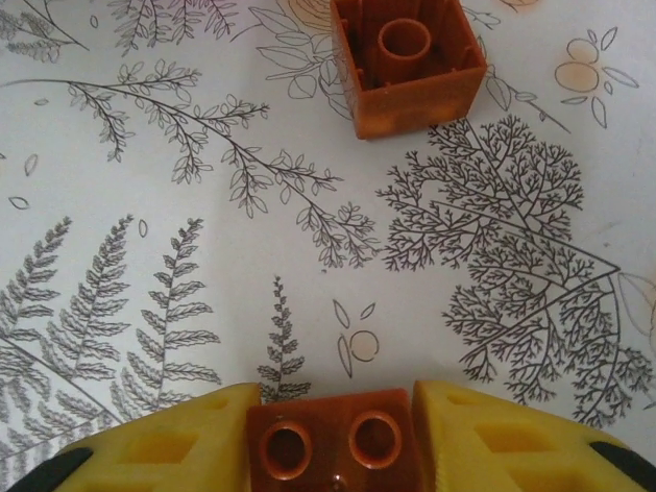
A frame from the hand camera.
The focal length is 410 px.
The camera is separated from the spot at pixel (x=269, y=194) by 114 millimeters.
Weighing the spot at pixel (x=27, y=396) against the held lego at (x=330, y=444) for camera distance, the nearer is the held lego at (x=330, y=444).
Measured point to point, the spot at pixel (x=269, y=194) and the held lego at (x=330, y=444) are 66 millimeters apart.
